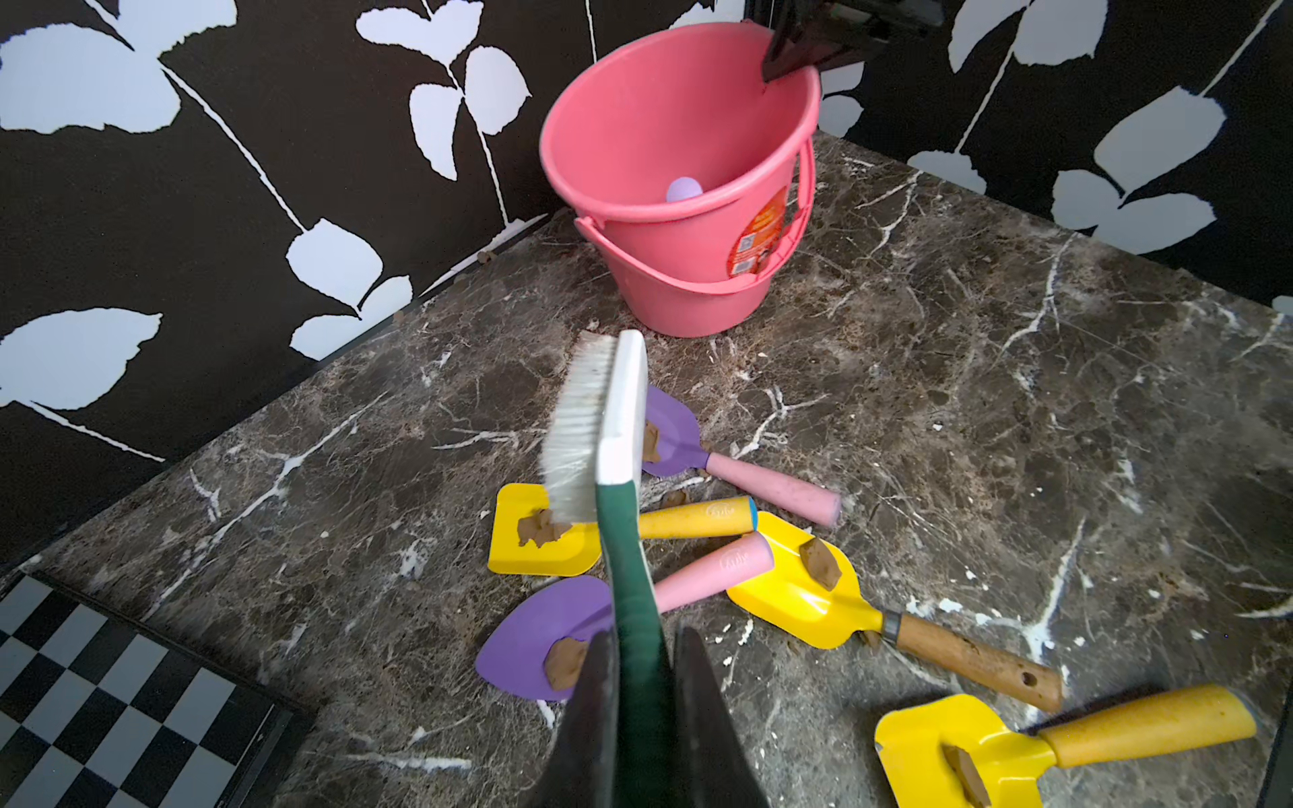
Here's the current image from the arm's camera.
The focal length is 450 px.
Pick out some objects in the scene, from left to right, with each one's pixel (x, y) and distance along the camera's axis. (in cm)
1. purple shovel: [512, 658]; 30.8 cm
2. brown chunk: [539, 528]; 35.6 cm
3. brown chunk: [564, 662]; 30.7 cm
4. yellow shovel: [578, 549]; 35.0 cm
5. purple shovel: [679, 449]; 38.7 cm
6. yellow shovel: [786, 596]; 31.5 cm
7. pink bucket: [787, 188]; 33.8 cm
8. brown chunk: [819, 563]; 32.5 cm
9. yellow shovel: [955, 751]; 26.2 cm
10. brown chunk: [959, 763]; 25.8 cm

